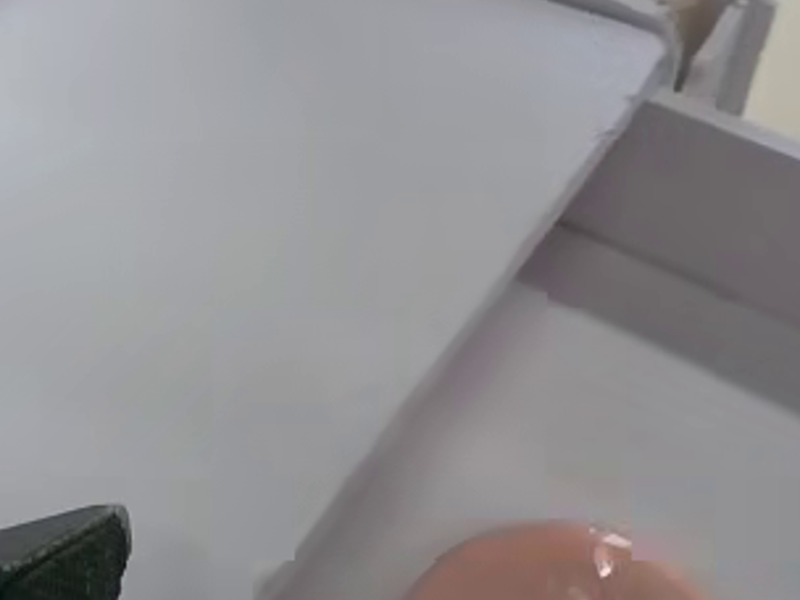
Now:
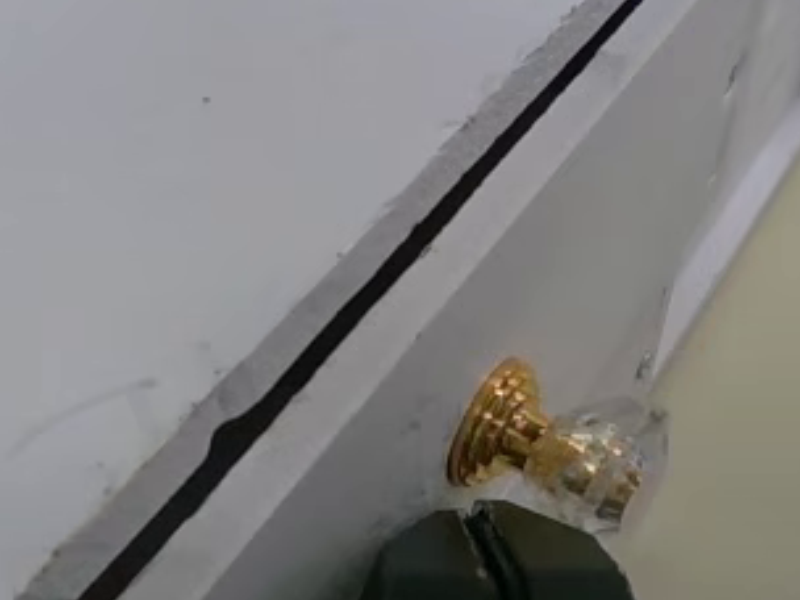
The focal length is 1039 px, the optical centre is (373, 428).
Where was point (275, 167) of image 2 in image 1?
[399, 265]
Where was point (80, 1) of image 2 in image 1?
[265, 157]
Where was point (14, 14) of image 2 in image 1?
[227, 164]
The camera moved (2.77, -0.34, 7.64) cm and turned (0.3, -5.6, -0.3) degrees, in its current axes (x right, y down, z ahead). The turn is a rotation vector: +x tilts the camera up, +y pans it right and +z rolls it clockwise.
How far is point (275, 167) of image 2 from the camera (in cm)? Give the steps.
Match in image 1: (399, 265)
Lens distortion: small
Corrected for the turn = (399, 265) rotated by (-0.3, 5.6, 0.3) degrees = (502, 270)
Parallax in x = 502 − 275 = 227 px
Pixels from centre = 502 − 373 = 129 px
Depth = (focal length × move right − pixels from centre × move ahead) / parallax = (1039 × 2.77 − 129 × 7.64) / 227 = (2878.03 − 985.56) / 227 = 1892.47 / 227 = 8.3 cm
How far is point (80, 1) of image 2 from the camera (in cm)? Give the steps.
Match in image 1: (265, 157)
Lens distortion: small
Corrected for the turn = (265, 157) rotated by (-0.3, 5.6, 0.3) degrees = (368, 164)
Parallax in x = 368 − 80 = 288 px
Pixels from centre = 368 − 373 = -5 px
Depth = (focal length × move right − pixels from centre × move ahead) / parallax = (1039 × 2.77 − (-5) × 7.64) / 288 = (2878.03 − (-38.2)) / 288 = 2916.23 / 288 = 10.1 cm
